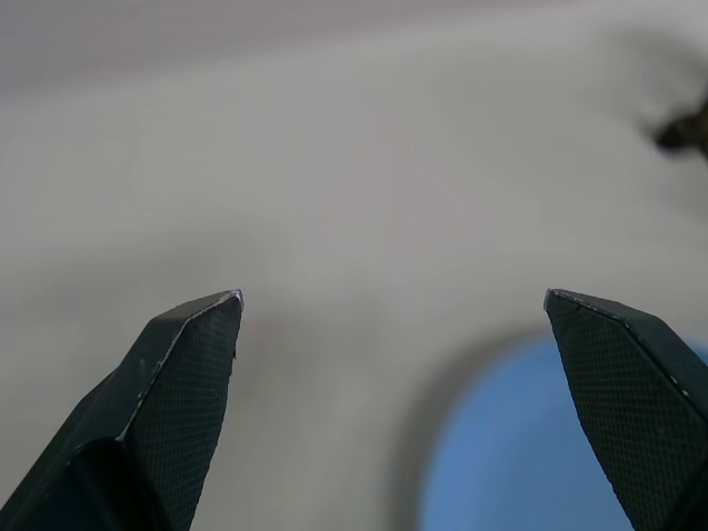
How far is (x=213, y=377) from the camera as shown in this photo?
8.1 centimetres

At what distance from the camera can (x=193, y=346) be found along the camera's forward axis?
0.074m

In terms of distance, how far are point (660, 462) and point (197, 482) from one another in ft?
0.235

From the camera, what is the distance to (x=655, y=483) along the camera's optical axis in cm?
6.5

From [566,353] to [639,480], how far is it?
28 mm

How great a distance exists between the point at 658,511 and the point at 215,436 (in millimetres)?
73

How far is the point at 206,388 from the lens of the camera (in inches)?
3.05

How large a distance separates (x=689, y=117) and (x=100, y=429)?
38.4 centimetres

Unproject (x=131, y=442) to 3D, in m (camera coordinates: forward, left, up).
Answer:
(0.057, 0.029, -0.023)

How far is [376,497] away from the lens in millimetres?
170

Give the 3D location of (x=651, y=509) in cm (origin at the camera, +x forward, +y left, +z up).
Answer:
(6.5, -4.5, -3.7)

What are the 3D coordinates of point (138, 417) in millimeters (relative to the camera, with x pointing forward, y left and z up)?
(58, 29, -20)

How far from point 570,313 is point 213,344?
71mm

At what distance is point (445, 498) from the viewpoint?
162mm

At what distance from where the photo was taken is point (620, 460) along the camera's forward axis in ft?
0.239

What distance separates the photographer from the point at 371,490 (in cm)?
17.1

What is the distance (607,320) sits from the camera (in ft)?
0.252
